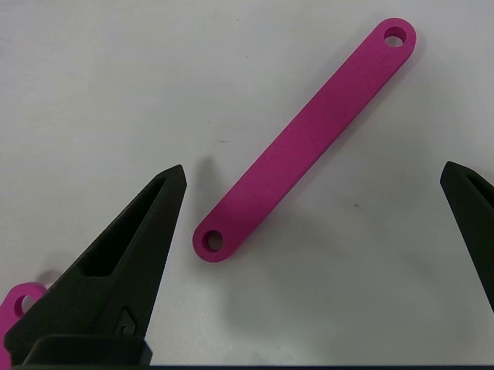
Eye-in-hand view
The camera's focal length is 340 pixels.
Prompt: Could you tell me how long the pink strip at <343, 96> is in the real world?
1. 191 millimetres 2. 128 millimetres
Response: 2. 128 millimetres

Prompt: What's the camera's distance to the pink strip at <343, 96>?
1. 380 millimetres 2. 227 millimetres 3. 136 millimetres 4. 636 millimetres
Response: 3. 136 millimetres

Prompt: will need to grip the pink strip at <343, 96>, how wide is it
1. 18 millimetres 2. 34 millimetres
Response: 1. 18 millimetres

